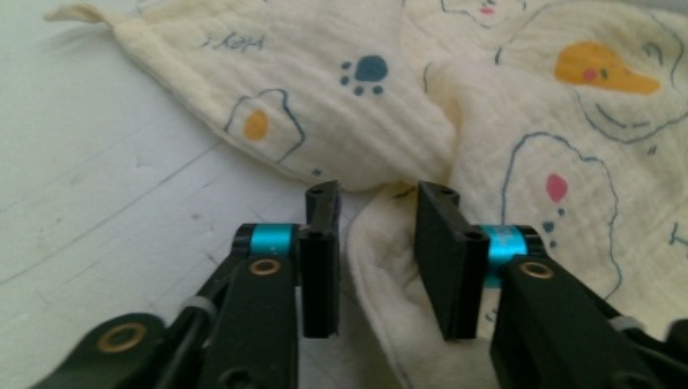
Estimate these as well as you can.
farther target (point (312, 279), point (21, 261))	point (21, 261)
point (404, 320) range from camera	3 inches
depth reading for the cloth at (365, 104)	4 inches
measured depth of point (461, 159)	4 inches
